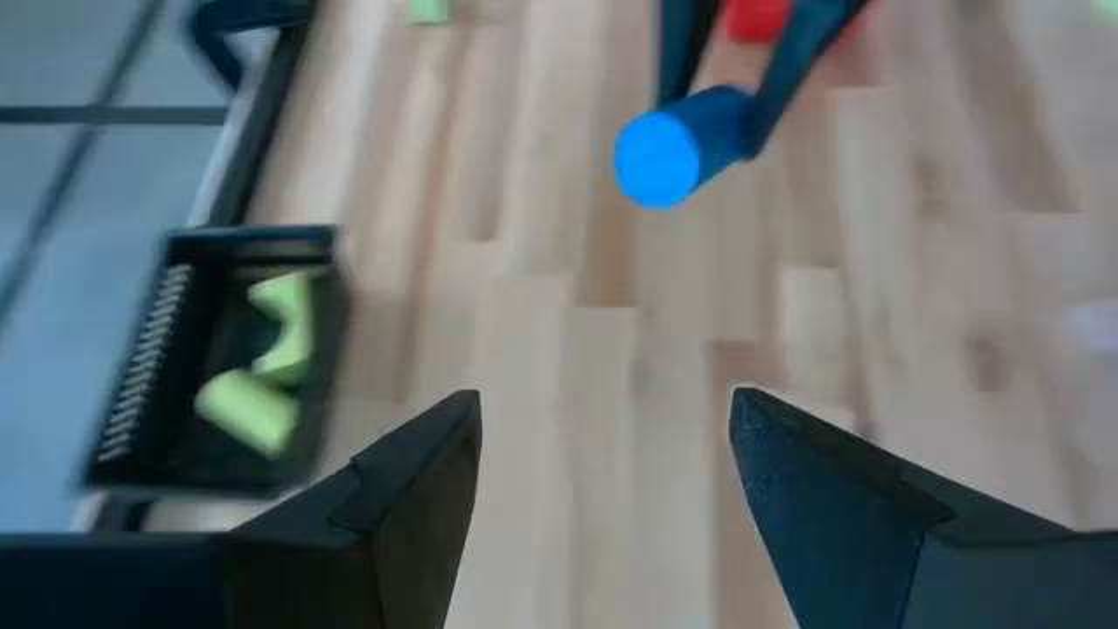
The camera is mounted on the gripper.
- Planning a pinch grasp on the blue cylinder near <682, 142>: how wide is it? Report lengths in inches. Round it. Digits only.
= 1
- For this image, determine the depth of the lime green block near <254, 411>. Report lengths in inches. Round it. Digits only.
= 13
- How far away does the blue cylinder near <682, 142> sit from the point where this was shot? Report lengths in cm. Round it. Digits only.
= 17
